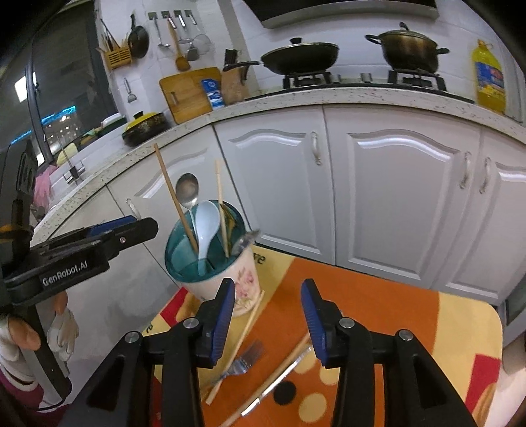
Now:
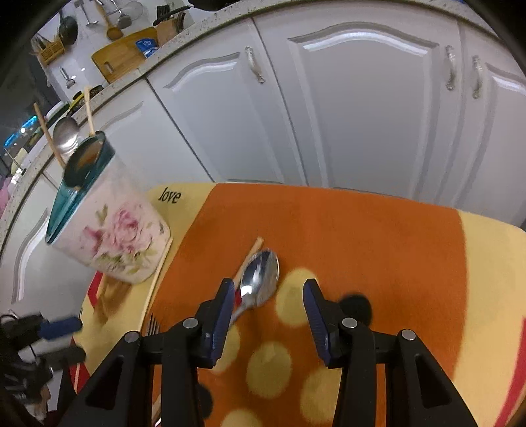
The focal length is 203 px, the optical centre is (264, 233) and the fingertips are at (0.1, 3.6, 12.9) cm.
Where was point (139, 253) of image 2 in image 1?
[247, 299]
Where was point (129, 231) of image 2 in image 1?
[248, 285]
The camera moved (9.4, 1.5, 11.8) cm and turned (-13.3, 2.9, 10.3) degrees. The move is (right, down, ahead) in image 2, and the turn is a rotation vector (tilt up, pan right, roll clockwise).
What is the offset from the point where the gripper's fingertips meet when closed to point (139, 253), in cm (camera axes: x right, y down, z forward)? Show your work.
In image 1: (247, 299)
Lens distortion: too large to triangulate
Depth by eye ≈ 17.0 cm
Right of the camera ≈ -12.2 cm
Down from the camera ≈ 1.9 cm
Offset = (right, down, depth) - fingertips = (-12.2, 1.9, 17.0) - (0.1, 3.6, 12.9) = (-12.3, -1.7, 4.1) cm
Would closing now pinch that exact spot? no
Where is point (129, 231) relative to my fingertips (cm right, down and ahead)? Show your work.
In image 1: (248, 285)
Lens distortion: too large to triangulate
Depth by eye ≈ 15.4 cm
Right of the camera ≈ -12.2 cm
Down from the camera ≈ -0.1 cm
Offset = (right, down, depth) - fingertips = (-12.2, -0.1, 15.4) - (0.1, 3.6, 12.9) = (-12.3, -3.7, 2.5) cm
Would closing now pinch that exact spot? no
